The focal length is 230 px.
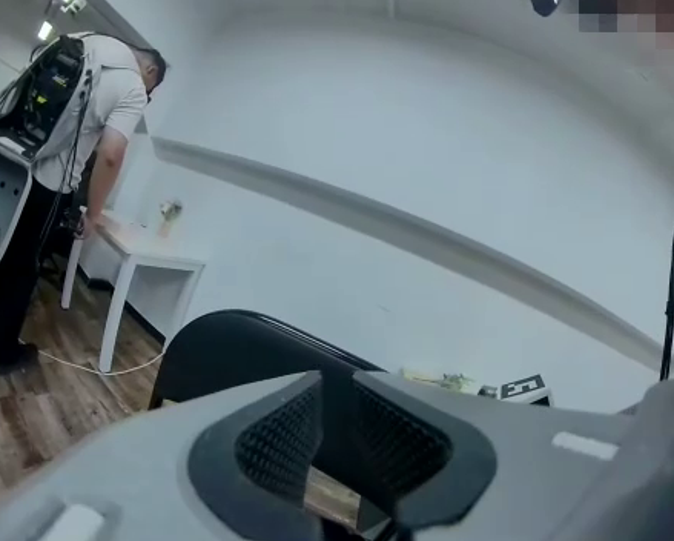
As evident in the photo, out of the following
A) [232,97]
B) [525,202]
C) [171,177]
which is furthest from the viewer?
[171,177]

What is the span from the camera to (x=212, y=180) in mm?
1546

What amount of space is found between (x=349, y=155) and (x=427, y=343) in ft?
3.742

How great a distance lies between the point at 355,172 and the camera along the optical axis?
120.5cm

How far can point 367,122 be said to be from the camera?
121.7cm

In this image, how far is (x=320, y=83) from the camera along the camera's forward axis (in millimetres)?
1300

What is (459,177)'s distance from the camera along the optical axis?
3.612ft

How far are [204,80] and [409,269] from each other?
231.4cm

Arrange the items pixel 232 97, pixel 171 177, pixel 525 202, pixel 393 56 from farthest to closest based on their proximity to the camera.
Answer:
pixel 171 177 > pixel 232 97 > pixel 393 56 > pixel 525 202

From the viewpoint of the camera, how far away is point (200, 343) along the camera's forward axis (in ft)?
1.093

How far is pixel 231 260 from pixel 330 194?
2.576 feet

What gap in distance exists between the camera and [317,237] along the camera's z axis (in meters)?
1.368

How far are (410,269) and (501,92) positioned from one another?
4.335 ft

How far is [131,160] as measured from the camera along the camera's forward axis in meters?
1.542

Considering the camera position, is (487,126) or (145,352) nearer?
(487,126)

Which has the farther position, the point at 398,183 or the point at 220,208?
the point at 220,208

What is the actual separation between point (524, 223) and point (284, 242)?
4.501 feet

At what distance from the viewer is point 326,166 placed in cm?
123.8

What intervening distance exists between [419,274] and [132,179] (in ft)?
8.077

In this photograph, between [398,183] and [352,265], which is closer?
[398,183]

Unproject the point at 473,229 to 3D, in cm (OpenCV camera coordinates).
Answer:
(69.6, -20.3, 107.1)

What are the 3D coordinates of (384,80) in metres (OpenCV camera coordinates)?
(0.313, -1.226, 1.223)

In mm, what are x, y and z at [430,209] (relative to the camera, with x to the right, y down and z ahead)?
(482, -309, 1119)
